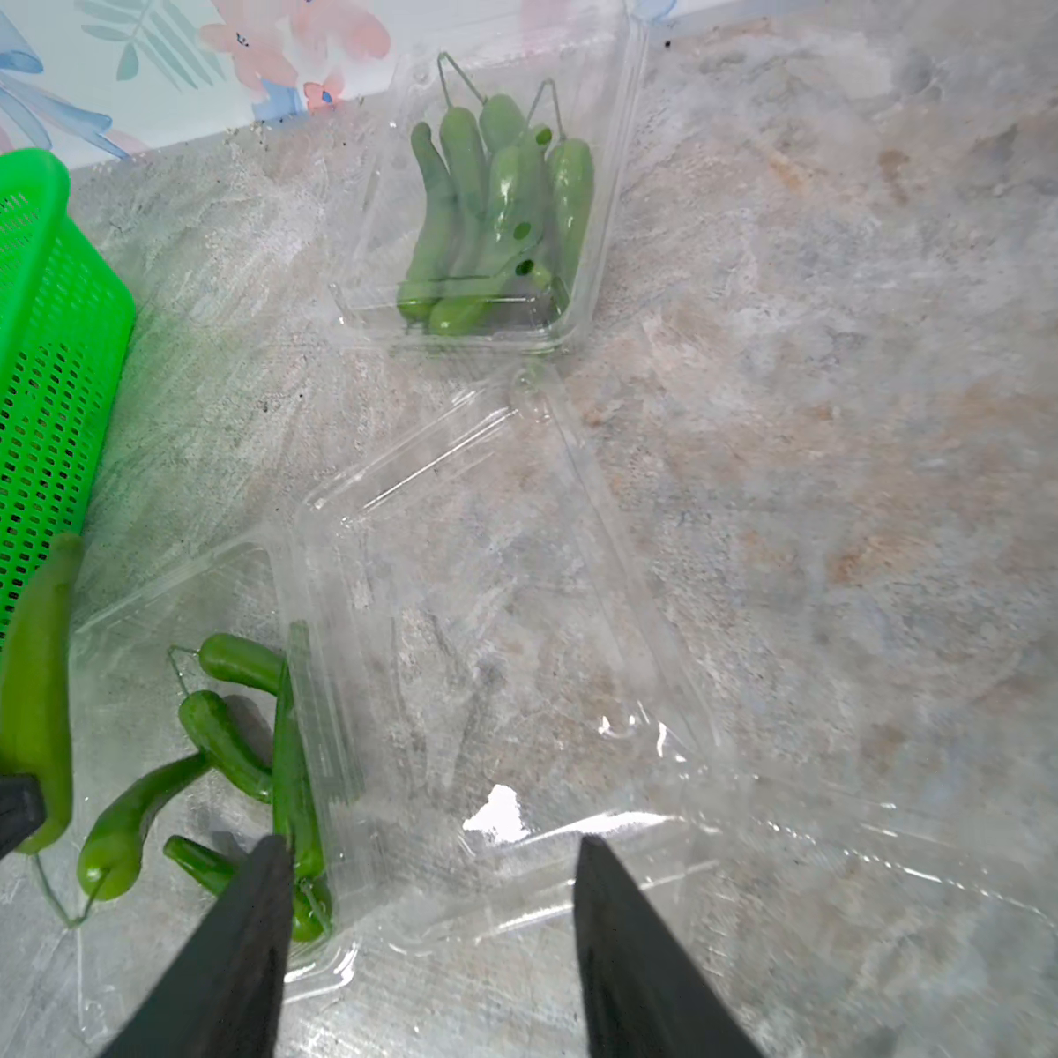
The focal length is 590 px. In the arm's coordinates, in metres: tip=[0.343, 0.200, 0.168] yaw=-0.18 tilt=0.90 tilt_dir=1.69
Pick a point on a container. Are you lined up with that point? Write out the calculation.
Container: at (588, 53)
Where the gripper would land if lowered vertically: (586, 818)
Offset right in the picture ≈ 0.035 m
Offset up in the picture ≈ 0.380 m
Picture right, in the arm's axes = (cos(yaw), sin(yaw)) = (cos(-0.18), sin(-0.18)) = (0.984, -0.179)
Picture up, in the arm's axes = (-sin(yaw), cos(yaw)) = (0.179, 0.984)
Move = offset right × picture right + offset up × picture up = 0.035 × (0.984, -0.179) + 0.380 × (0.179, 0.984) = (0.102, 0.368) m
Goal = tip + move = (0.343, 0.200) + (0.102, 0.368) = (0.445, 0.568) m
Length of the move = √(0.102² + 0.368²) = 0.382 m
Lined up (within 0.02 m)? 0.382 ≥ 0.02, so no
